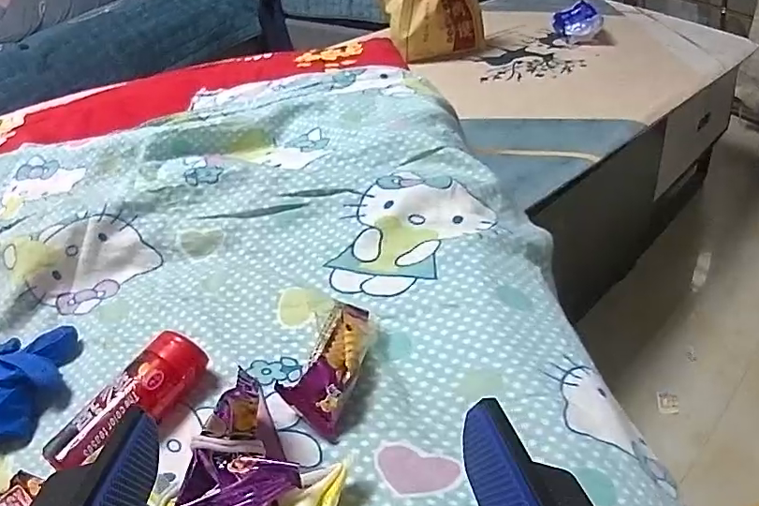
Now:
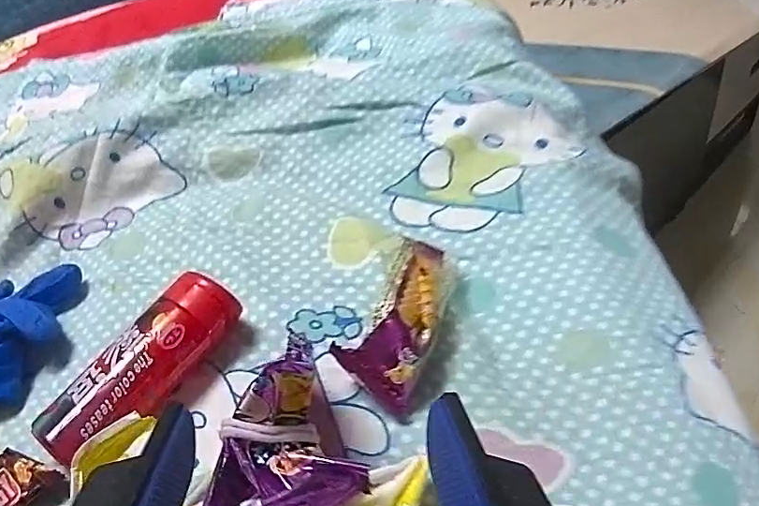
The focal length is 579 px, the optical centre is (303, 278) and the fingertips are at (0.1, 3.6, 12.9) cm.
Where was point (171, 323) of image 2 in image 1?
[153, 370]
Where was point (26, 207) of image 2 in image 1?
[28, 278]
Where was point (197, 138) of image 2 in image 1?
[171, 221]
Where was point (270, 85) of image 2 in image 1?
[233, 176]
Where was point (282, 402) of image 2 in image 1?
[236, 422]
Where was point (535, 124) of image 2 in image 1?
[454, 202]
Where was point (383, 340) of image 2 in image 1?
[314, 379]
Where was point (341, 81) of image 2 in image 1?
[291, 171]
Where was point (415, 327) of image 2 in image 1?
[339, 369]
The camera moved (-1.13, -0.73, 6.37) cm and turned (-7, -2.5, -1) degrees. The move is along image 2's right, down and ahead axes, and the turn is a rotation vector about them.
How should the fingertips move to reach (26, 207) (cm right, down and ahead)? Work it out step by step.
In image 1: (28, 278)
Lens distortion: noticeable, but triangulation still works here
Corrected for the turn = (28, 278) rotated by (7, 2.5, 1) degrees = (57, 203)
Shift in x = 57 − 26 = 31 px
Pixels from centre = 57 − 303 = -246 px
Depth = (focal length × move right − pixels from centre × move ahead) / shift = (579 × (-1.13) − (-246) × 6.37) / 31 = (-654.27 − (-1567.02)) / 31 = 912.75 / 31 = 29.4 cm
Right of the camera ≈ -15.3 cm
Down from the camera ≈ -4.0 cm
Offset = (right, down, depth) − fingertips = (-15.3, -4.0, 29.4) − (0.1, 3.6, 12.9) = (-15.4, -7.6, 16.5) cm
Between the fingers? no
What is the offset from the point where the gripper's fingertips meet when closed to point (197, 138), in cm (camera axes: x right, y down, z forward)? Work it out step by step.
In image 1: (171, 221)
Lens distortion: small
Corrected for the turn = (171, 221) rotated by (7, 2.5, 1) degrees = (197, 147)
Shift in y = 147 − 138 = 9 px, too small to triangulate
Depth by eye ≈ 33.3 cm
Right of the camera ≈ -6.3 cm
Down from the camera ≈ -8.4 cm
Offset = (right, down, depth) − fingertips = (-6.3, -8.4, 33.3) − (0.1, 3.6, 12.9) = (-6.4, -12.0, 20.4) cm
Between the fingers? no
